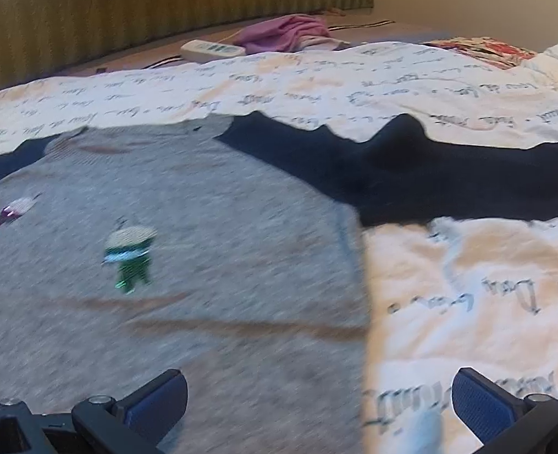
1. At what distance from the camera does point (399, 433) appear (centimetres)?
Approximately 15 centimetres
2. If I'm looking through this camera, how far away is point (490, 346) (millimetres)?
Approximately 177 millimetres
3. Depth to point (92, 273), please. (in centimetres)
Approximately 24 centimetres
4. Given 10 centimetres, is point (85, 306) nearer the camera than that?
No
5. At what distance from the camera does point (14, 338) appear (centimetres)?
Approximately 19 centimetres
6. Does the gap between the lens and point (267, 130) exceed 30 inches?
No
